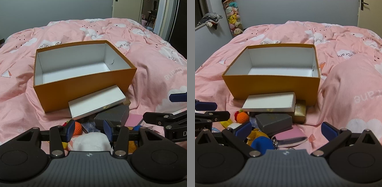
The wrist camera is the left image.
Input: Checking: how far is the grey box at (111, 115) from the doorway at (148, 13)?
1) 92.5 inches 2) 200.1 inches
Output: 2) 200.1 inches
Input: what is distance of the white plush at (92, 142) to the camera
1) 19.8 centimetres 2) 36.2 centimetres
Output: 1) 19.8 centimetres
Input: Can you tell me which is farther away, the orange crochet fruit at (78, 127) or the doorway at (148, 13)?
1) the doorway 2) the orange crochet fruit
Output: 1) the doorway
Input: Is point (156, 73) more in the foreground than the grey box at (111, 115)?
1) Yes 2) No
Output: 2) No
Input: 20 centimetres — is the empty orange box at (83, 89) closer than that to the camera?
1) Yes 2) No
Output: 2) No
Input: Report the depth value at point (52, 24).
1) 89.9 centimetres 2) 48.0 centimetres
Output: 1) 89.9 centimetres
